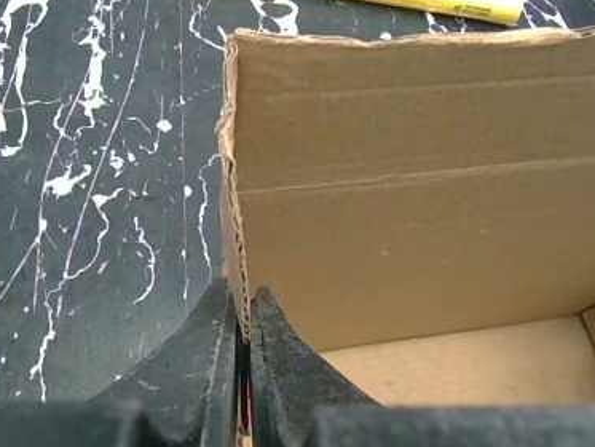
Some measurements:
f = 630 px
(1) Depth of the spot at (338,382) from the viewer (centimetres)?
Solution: around 8.8 centimeters
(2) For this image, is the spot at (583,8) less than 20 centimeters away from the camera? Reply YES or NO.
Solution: NO
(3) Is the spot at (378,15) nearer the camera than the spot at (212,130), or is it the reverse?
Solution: the spot at (212,130)
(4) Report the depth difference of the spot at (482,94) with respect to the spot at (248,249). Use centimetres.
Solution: around -3.5 centimeters
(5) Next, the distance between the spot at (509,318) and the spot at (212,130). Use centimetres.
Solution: around 16.0 centimeters
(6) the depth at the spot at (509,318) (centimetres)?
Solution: around 27.4 centimeters
